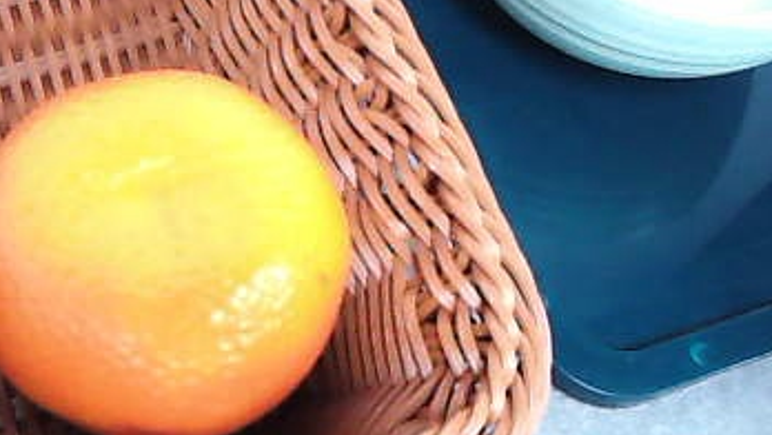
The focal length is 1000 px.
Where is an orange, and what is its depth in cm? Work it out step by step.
Location: (156, 243)
Endpoints: (72, 420), (238, 87)
Size in the image = sqrt((238 - 72)^2 + (420 - 87)^2) = 372 px
Physical size: about 7.3 cm
Depth = focal length * physical size / size in the image = 1000 * 7.3 / 372 = 19.6 cm
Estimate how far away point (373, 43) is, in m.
0.22
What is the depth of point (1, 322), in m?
0.19
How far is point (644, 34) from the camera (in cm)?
24.6
